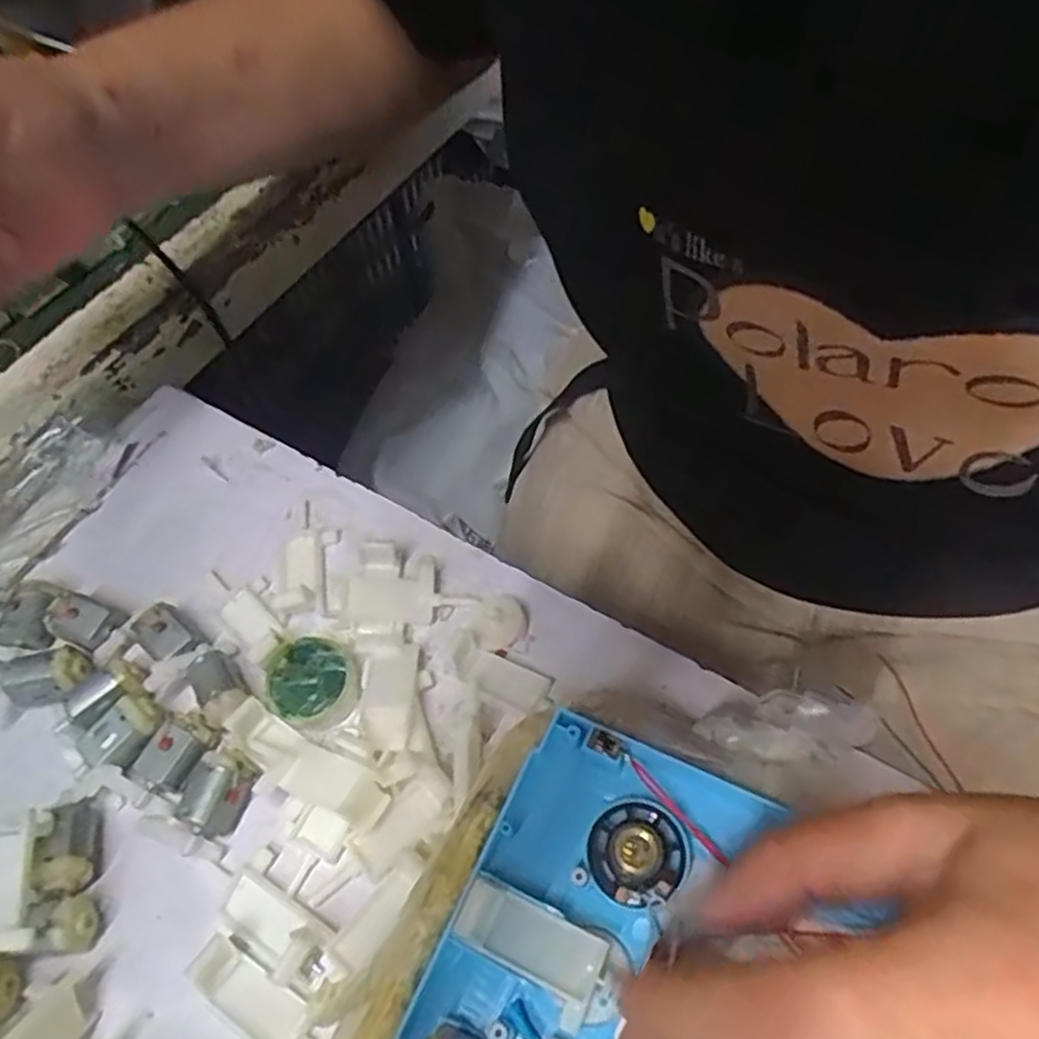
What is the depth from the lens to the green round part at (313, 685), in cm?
29.9
